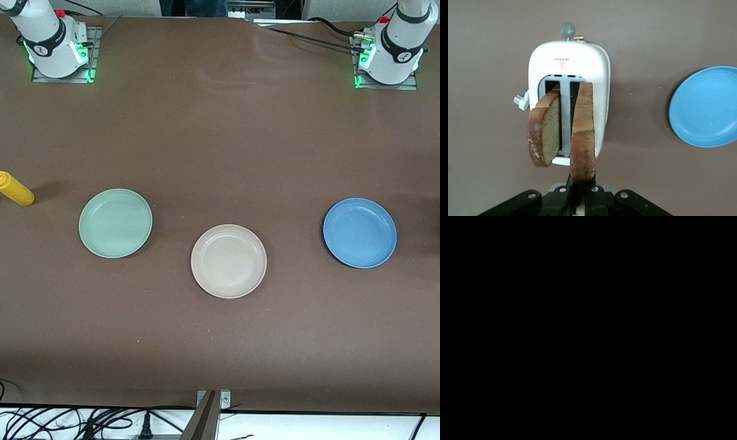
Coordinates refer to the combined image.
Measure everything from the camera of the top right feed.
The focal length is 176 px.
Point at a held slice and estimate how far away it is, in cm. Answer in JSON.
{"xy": [583, 135], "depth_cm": 13.3}
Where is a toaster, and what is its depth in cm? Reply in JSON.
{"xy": [597, 90], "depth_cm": 28.1}
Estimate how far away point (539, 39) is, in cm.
41.7
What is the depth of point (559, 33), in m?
0.408
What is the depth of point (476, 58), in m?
0.447
